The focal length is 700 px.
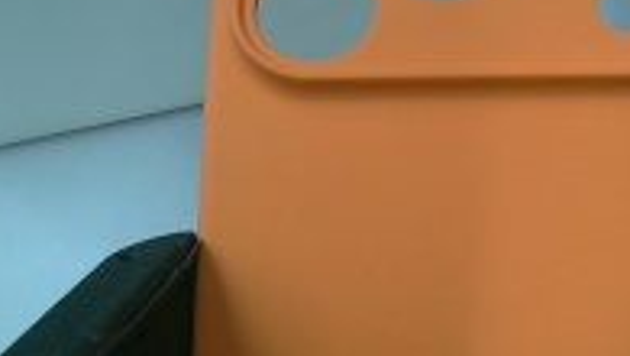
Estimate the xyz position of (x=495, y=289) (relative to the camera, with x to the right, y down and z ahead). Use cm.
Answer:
(2.1, 1.3, 8.0)

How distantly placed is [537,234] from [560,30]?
0.026 metres

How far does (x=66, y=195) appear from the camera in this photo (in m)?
0.320

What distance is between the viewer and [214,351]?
8.2 centimetres

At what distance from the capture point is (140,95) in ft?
1.014

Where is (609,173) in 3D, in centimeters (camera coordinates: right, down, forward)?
(3.6, -0.1, 8.2)

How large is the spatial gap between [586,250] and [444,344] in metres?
0.020

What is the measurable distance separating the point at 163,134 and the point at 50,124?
0.186 feet

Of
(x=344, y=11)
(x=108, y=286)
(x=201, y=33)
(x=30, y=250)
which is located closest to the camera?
(x=108, y=286)

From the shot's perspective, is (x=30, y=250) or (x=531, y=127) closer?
(x=531, y=127)

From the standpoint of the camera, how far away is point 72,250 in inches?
11.70

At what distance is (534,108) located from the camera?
3.36 inches

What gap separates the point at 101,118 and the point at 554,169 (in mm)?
275

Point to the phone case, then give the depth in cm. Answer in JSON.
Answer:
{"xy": [470, 247], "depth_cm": 8.2}

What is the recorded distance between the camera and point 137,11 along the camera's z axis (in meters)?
0.268

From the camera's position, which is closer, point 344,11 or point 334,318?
point 334,318

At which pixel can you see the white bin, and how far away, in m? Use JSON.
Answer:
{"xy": [4, 40], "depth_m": 0.290}

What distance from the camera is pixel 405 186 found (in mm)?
85

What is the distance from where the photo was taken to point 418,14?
0.295 ft
